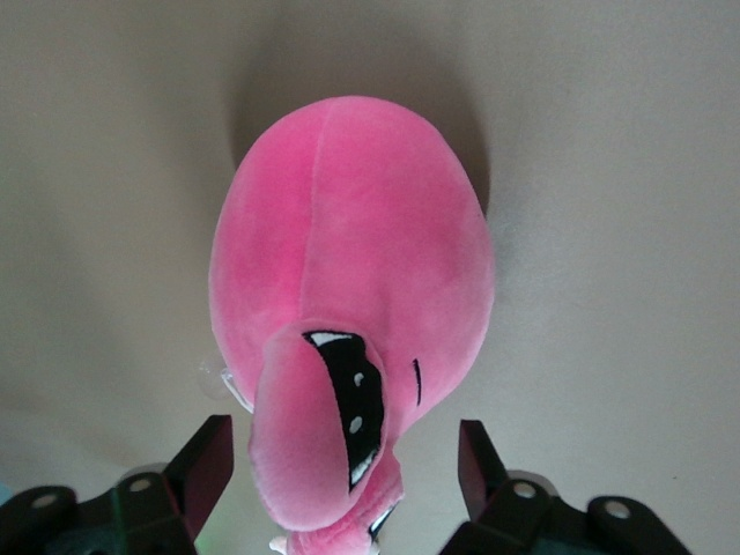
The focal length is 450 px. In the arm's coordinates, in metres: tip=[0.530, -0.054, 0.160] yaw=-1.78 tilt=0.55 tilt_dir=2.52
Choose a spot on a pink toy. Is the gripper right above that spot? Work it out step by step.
Pink toy: at (353, 259)
Where the gripper would land: (412, 251)
Gap right in the image ≈ -0.003 m
Gap up in the image ≈ 0.063 m
Image right, in the arm's axes = (cos(yaw), sin(yaw)) = (cos(-1.78), sin(-1.78)) = (-0.208, -0.978)
Image up, in the arm's axes = (-sin(yaw), cos(yaw)) = (0.978, -0.208)
Move = gap right · image right + gap up · image up = -0.003 · (-0.208, -0.978) + 0.063 · (0.978, -0.208) = (0.062, -0.010) m
Target = tip + move = (0.530, -0.054) + (0.062, -0.010) = (0.592, -0.064) m
Distance to move = √(0.062² + (-0.010)²) = 0.063 m
Lined up (within 0.02 m)? 0.063 ≥ 0.02, so no
